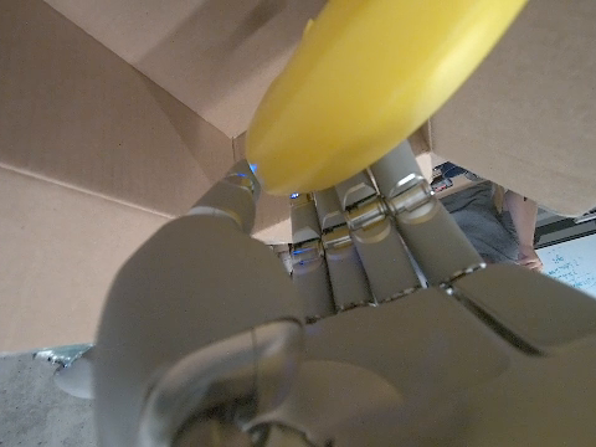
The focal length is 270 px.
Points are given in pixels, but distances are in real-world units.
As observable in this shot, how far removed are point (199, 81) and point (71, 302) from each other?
0.689ft

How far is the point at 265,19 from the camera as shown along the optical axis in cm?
24.0

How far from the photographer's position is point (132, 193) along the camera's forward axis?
20.0 cm

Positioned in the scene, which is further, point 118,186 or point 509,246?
point 509,246

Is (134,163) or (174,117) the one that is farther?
(174,117)

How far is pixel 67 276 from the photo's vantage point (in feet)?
0.567

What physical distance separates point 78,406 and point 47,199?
2.607 ft

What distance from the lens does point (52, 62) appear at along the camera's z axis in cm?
17.3

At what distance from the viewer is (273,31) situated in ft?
0.825

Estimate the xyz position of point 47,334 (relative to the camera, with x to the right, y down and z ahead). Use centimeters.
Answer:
(-16.1, 6.6, 16.9)

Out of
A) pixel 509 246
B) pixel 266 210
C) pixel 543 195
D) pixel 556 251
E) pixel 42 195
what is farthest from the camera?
pixel 556 251

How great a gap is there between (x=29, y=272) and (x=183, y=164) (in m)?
0.139

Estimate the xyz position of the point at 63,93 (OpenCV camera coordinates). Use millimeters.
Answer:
(-148, -75, 173)

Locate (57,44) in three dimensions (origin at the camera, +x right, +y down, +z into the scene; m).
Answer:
(-0.157, -0.108, 0.181)

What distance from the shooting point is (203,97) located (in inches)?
11.55

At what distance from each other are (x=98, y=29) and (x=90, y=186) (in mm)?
125

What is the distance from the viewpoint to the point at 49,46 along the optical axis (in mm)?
175

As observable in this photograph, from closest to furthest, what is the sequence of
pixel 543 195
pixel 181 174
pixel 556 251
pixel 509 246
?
pixel 543 195 → pixel 181 174 → pixel 509 246 → pixel 556 251

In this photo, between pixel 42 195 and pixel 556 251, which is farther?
pixel 556 251

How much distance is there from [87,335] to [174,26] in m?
0.232

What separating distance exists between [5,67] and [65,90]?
0.029 m

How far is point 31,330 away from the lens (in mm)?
161

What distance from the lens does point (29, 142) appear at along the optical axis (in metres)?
0.148
